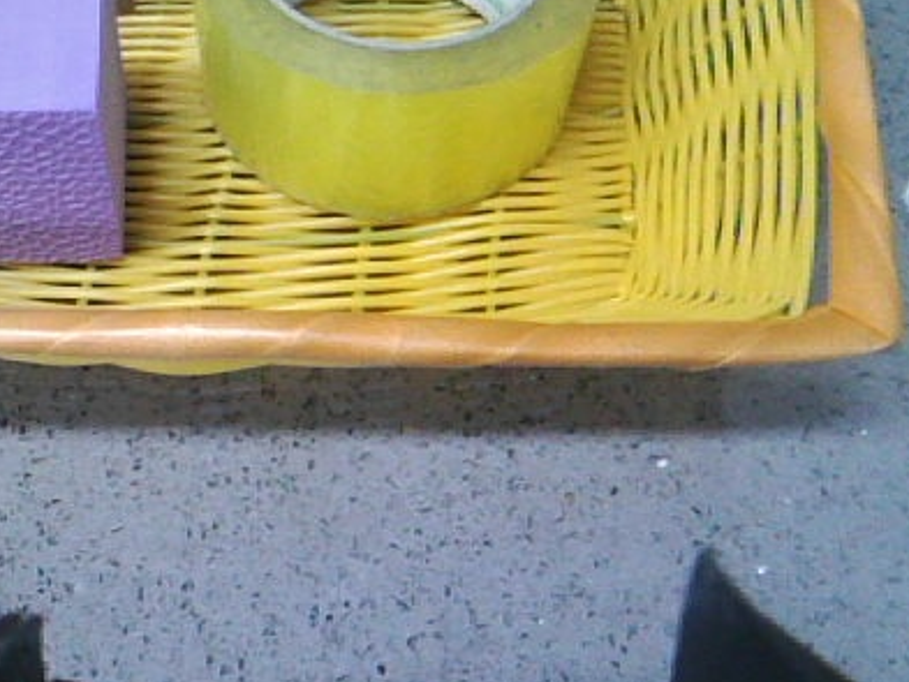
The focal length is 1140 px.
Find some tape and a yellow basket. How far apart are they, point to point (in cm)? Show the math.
Tape: pixel (359, 125), depth ≈ 28.5 cm
Yellow basket: pixel (658, 241), depth ≈ 30.4 cm
Offset in the image plane ≈ 8.4 cm
Depth offset = 30.4 − 28.5 = 1.9 cm
Straight-line distance = √(offset in the image plane² + depth offset²) = √(8.4² + 1.9²) = 8.6 cm
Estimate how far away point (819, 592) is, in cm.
27.5
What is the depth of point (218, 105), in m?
0.313
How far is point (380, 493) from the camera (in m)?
0.288
